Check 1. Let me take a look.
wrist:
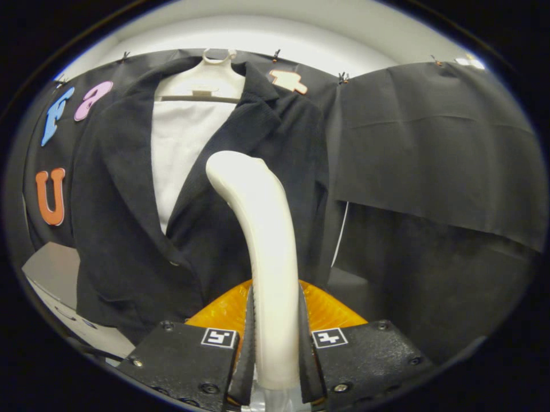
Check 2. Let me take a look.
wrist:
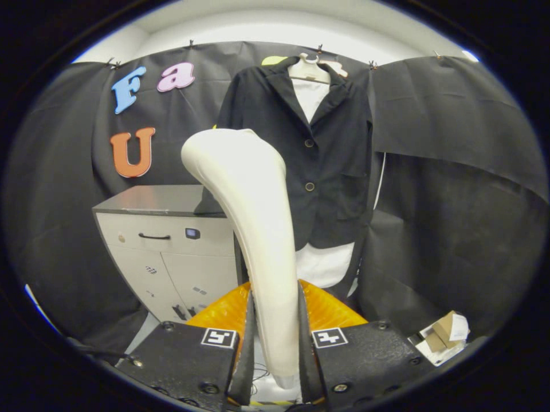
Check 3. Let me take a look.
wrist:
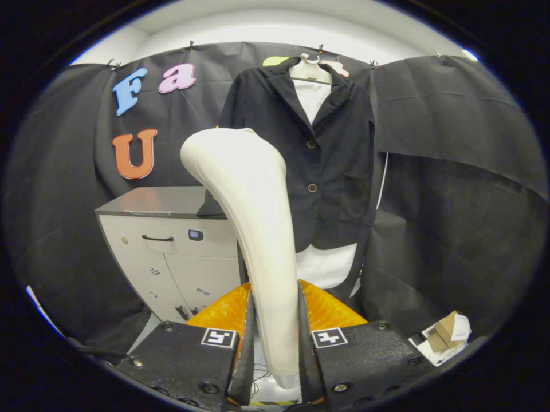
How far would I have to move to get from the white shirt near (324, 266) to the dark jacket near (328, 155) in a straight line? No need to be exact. 39 cm
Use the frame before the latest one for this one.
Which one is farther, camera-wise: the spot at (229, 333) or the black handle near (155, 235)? The black handle near (155, 235)
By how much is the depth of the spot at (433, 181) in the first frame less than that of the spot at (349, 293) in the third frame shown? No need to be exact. 71 cm
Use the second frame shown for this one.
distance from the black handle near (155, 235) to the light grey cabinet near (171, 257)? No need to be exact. 9 cm
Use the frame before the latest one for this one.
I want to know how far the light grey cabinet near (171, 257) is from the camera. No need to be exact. 48 cm
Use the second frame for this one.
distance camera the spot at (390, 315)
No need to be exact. 80 cm
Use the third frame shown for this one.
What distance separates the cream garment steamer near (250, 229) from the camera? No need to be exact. 12 cm
